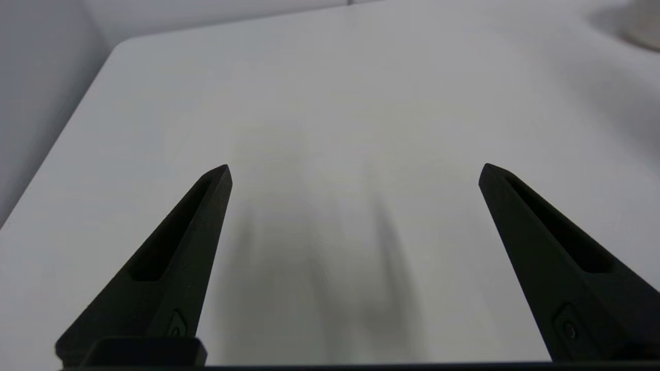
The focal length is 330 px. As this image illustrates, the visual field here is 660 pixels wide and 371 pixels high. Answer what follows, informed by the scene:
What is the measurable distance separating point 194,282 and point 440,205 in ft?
0.662

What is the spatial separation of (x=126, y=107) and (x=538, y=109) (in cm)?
43.5

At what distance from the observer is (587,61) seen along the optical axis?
36.0 centimetres

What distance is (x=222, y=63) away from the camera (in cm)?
42.3

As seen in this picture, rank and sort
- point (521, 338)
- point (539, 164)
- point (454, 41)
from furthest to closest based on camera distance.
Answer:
point (454, 41) > point (539, 164) > point (521, 338)

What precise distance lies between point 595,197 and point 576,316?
0.221 m

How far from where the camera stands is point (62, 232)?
0.264 meters

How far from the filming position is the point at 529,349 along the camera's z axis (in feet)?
0.595

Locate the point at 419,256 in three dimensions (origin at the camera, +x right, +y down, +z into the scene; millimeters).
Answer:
(57, 45, 224)

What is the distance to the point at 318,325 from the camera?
19.9cm

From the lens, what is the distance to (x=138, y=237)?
25.4 centimetres

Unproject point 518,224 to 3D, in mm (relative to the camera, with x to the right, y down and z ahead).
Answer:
(53, 10, 95)

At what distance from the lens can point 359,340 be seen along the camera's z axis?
0.631 feet

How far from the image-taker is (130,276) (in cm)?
7.3

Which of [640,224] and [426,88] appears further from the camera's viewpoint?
[426,88]

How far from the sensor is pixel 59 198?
0.947 feet

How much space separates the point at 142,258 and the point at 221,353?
0.467 ft

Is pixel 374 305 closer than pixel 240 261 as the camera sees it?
Yes

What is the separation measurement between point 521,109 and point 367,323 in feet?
0.828

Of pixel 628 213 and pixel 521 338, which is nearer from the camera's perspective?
pixel 521 338

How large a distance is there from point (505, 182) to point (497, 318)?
0.127 m

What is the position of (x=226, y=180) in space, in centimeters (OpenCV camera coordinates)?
(-3.8, -0.3, 11.5)

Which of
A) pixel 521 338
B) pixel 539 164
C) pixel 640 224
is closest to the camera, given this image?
pixel 521 338
